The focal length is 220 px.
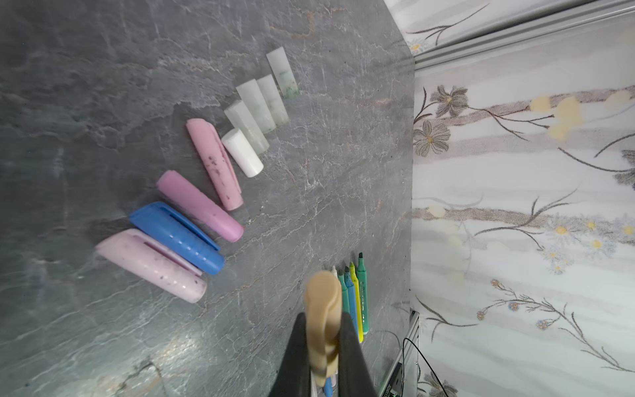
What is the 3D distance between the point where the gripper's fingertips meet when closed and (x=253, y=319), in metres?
0.12

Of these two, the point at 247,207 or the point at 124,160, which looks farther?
the point at 247,207

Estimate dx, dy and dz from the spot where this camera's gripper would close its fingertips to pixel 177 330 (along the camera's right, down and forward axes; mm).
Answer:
(-91, 27, 43)

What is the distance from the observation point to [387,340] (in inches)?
18.76

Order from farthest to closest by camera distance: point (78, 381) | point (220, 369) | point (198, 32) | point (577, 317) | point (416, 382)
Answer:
point (416, 382) > point (577, 317) > point (220, 369) > point (198, 32) > point (78, 381)

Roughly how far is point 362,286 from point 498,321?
0.54m

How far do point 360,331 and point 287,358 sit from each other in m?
0.30

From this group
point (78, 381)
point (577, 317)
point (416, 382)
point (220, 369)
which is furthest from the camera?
point (416, 382)

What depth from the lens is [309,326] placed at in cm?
6.7

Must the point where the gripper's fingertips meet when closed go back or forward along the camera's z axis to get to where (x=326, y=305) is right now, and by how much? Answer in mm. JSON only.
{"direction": "back", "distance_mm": 27}

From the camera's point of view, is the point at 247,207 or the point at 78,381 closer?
the point at 78,381

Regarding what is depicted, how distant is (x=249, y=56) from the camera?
0.17 metres

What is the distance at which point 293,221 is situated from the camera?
0.22 meters

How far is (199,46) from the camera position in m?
0.14

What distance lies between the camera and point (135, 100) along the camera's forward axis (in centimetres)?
11.7

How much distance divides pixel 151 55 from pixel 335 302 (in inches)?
5.99

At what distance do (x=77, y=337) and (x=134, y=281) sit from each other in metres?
0.03

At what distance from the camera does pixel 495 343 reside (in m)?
0.61

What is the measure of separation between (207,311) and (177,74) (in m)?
0.14

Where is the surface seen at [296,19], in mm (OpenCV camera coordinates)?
(-28, -160, 214)

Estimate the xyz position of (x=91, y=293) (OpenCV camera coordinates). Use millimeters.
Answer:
(-111, 44, 106)

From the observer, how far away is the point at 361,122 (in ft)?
1.12

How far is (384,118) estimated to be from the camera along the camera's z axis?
1.378 feet

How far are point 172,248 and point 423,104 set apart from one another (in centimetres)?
72.9

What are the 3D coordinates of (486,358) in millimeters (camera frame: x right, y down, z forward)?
(456, 430, 626)

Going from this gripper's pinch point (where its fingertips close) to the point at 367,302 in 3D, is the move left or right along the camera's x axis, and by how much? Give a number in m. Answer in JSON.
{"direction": "right", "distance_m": 0.068}

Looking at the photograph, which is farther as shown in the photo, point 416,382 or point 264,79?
point 416,382
